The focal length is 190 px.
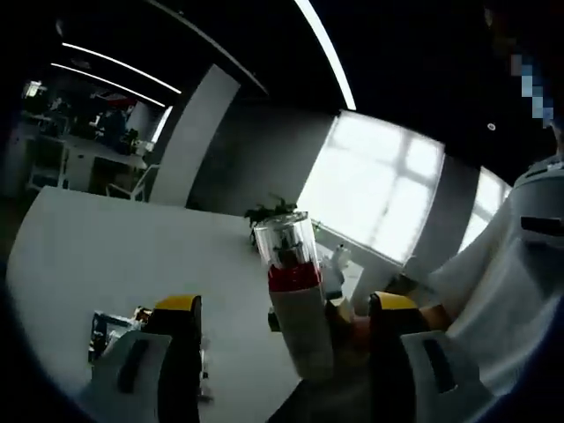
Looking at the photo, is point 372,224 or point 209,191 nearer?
point 372,224

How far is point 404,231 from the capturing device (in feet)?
6.85

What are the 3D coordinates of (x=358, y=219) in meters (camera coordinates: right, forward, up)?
(0.983, 2.397, -0.114)

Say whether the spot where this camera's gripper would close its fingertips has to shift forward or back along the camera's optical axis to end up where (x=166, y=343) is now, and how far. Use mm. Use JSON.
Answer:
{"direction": "back", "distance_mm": 71}

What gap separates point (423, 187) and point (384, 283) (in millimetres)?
1383

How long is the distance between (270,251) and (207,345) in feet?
1.30

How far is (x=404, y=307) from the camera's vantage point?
0.08 metres

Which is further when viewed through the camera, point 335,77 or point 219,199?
point 219,199

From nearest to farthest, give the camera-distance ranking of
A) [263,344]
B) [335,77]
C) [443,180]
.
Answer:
[263,344], [335,77], [443,180]

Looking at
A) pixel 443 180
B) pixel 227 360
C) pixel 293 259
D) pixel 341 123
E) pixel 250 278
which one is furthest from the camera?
pixel 341 123

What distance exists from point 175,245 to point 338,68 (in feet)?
6.91

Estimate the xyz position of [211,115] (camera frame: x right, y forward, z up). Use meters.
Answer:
(-1.192, 2.536, 1.542)

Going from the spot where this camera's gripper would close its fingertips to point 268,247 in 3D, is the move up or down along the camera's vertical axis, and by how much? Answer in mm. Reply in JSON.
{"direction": "up", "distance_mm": 25}

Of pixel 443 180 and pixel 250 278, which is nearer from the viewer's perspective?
pixel 250 278

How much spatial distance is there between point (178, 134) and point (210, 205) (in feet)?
5.06

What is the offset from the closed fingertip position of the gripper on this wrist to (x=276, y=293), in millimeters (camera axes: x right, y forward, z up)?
(-4, 3, -10)

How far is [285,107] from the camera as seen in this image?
2976mm

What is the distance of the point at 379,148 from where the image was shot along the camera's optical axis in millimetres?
2300

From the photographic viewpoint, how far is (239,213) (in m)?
3.15

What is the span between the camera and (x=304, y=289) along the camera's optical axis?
0.406 feet

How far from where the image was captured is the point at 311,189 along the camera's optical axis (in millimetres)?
2722

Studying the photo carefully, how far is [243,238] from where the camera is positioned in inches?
47.59

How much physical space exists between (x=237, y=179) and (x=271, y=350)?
3064mm

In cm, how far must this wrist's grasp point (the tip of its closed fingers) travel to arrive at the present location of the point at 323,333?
6.2

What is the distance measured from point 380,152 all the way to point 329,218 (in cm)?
121.8

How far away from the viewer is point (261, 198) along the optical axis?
2.99m

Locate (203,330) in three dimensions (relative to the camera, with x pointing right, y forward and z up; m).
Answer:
(-0.212, 0.375, -0.304)
